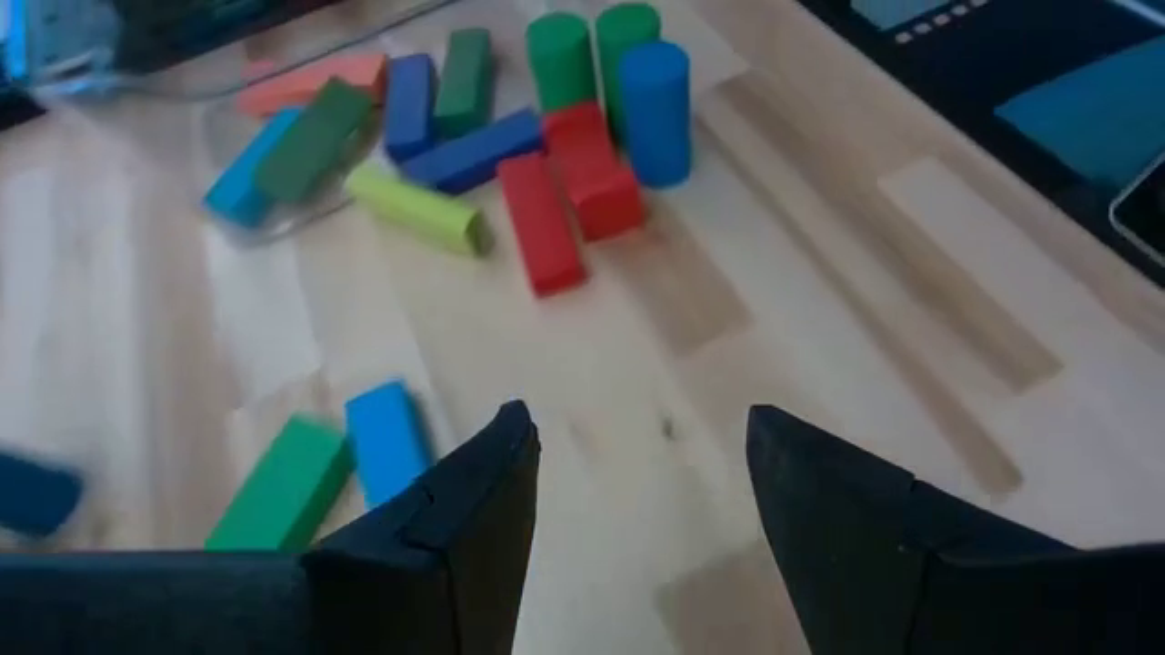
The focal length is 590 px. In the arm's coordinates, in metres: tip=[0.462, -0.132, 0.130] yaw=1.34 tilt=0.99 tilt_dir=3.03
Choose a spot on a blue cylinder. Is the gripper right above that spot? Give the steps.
Blue cylinder: at (652, 66)
Where the gripper would land: (678, 585)
Offset right in the image ≈ 0.010 m, ignoring height (the point only appears left of the landing spot because of the viewpoint)
Offset up in the image ≈ 0.184 m
Image right, in the arm's axes = (cos(yaw), sin(yaw)) = (cos(1.34), sin(1.34)) = (0.229, 0.973)
Image up, in the arm's axes = (-sin(yaw), cos(yaw)) = (-0.973, 0.229)
Move = offset right × image right + offset up × image up = 0.010 × (0.229, 0.973) + 0.184 × (-0.973, 0.229) = (-0.177, 0.052) m
New position = tip + move = (0.462, -0.132) + (-0.177, 0.052) = (0.285, -0.080) m
Distance to move = √((-0.177)² + 0.052²) = 0.184 m
Lined up (within 0.02 m)? 0.184 ≥ 0.02, so no
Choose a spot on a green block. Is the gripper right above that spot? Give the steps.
Green block: at (297, 479)
Where the gripper would land: (678, 585)
Offset right in the image ≈ -0.138 m
Offset up in the image ≈ 0.037 m
Image right, in the arm's axes = (cos(yaw), sin(yaw)) = (cos(1.34), sin(1.34)) = (0.229, 0.973)
Image up, in the arm's axes = (-sin(yaw), cos(yaw)) = (-0.973, 0.229)
Move = offset right × image right + offset up × image up = -0.138 × (0.229, 0.973) + 0.037 × (-0.973, 0.229) = (-0.068, -0.126) m
New position = tip + move = (0.462, -0.132) + (-0.068, -0.126) = (0.394, -0.258) m
Distance to move = √((-0.068)² + (-0.126)²) = 0.143 m
Lined up (within 0.02 m)? 0.143 ≥ 0.02, so no
